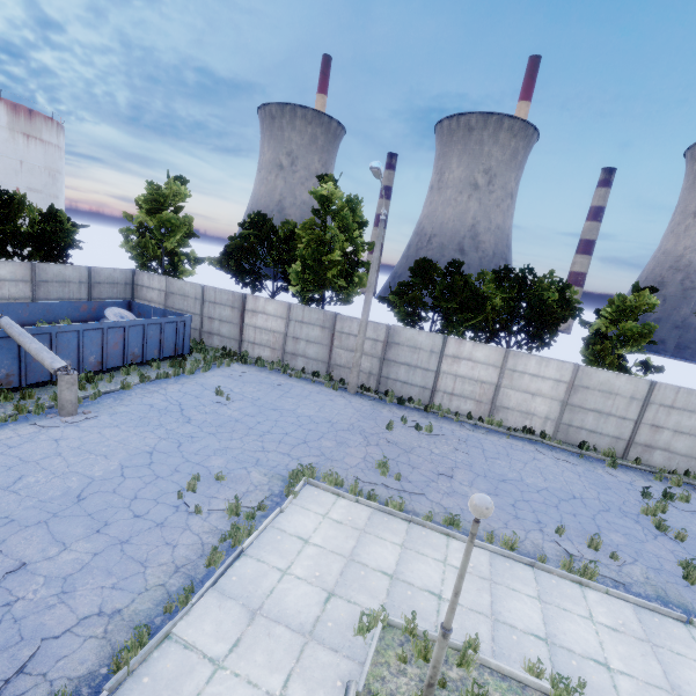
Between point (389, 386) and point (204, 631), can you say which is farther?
point (389, 386)

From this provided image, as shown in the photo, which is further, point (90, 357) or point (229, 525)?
point (90, 357)

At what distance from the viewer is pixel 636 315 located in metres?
19.0

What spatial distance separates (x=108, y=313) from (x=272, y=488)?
14421 millimetres

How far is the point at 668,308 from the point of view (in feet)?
248

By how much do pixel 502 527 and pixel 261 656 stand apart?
7.00 meters

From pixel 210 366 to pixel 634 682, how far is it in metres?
17.8

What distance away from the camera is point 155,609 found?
242 inches

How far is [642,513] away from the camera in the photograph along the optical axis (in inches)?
466

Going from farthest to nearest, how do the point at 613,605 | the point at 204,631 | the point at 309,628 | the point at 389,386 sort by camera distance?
the point at 389,386 → the point at 613,605 → the point at 309,628 → the point at 204,631

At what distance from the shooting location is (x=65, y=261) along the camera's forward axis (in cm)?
2339

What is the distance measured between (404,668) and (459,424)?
40.0ft

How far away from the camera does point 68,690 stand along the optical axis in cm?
470

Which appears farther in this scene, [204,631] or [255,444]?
[255,444]

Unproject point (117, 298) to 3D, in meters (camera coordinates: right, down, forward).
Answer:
(-14.49, -3.09, 23.54)

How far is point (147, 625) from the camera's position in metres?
5.65

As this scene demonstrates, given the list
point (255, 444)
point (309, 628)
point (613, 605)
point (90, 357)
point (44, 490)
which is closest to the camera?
point (309, 628)

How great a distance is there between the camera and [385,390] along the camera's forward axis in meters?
19.2

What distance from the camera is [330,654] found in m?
5.87

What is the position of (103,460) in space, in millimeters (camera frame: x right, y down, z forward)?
(-6572, 3041, 9959)

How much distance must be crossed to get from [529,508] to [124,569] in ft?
34.7

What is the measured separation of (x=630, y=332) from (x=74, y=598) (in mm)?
24256

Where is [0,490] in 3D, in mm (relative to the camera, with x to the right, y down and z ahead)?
(-7743, 3191, 8254)
